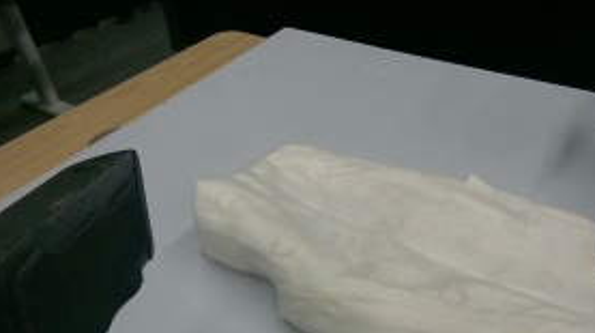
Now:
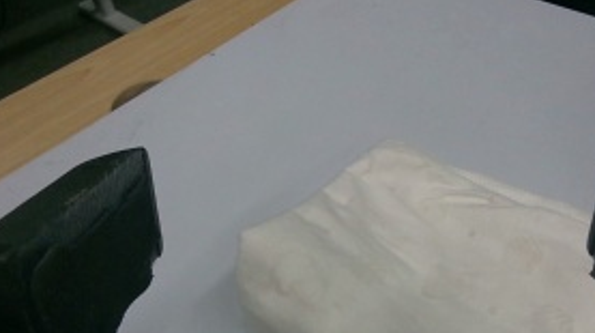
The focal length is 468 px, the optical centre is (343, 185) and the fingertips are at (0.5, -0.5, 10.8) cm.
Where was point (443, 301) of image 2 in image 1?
[326, 219]
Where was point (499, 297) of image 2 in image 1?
[361, 214]
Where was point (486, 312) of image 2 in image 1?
[352, 221]
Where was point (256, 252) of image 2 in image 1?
[205, 191]
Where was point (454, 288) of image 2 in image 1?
[333, 212]
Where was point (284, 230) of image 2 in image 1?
[223, 182]
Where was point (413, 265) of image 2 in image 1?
[308, 204]
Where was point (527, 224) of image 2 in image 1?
[381, 177]
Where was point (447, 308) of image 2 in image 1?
[328, 221]
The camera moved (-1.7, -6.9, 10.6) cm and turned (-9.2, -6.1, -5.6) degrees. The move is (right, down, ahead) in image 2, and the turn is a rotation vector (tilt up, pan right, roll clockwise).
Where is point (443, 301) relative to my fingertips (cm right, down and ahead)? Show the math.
In image 1: (326, 219)
Lens distortion: small
Corrected for the turn = (326, 219) rotated by (9.2, 6.1, 5.6) degrees = (376, 144)
Shift in y = 144 - 301 = -157 px
Pixels from centre = 144 - 185 = -41 px
Depth = (focal length · move down - pixels from centre · move ahead) / shift = (468 · (-6.9) - (-41) · 10.6) / (-157) = (-3229.2 - (-434.6)) / (-157) = -2794.6 / (-157) = 17.8 cm
Right of the camera = (x - centre x) · depth / focal length = (443 - 343) · 17.8 / 468 = 3.8 cm
Down from the camera = (y - centre y) · depth / focal length = (301 - 185) · 17.8 / 468 = 4.4 cm
Offset = (right, down, depth) - fingertips = (3.8, 4.4, 17.8) - (0.5, -0.5, 10.8) = (3.3, 4.9, 7.0) cm
Between the fingers? no
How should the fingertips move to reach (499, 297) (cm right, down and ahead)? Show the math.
In image 1: (361, 214)
Lens distortion: small
Corrected for the turn = (361, 214) rotated by (9.2, 6.1, 5.6) degrees = (412, 143)
Shift in y = 143 - 297 = -154 px
Pixels from centre = 143 - 185 = -42 px
Depth = (focal length · move down - pixels from centre · move ahead) / shift = (468 · (-6.9) - (-42) · 10.6) / (-154) = (-3229.2 - (-445.2)) / (-154) = -2784 / (-154) = 18.1 cm
Right of the camera = (x - centre x) · depth / focal length = (499 - 343) · 18.1 / 468 = 6.0 cm
Down from the camera = (y - centre y) · depth / focal length = (297 - 185) · 18.1 / 468 = 4.3 cm
Offset = (right, down, depth) - fingertips = (6.0, 4.3, 18.1) - (0.5, -0.5, 10.8) = (5.5, 4.8, 7.3) cm
Between the fingers? no
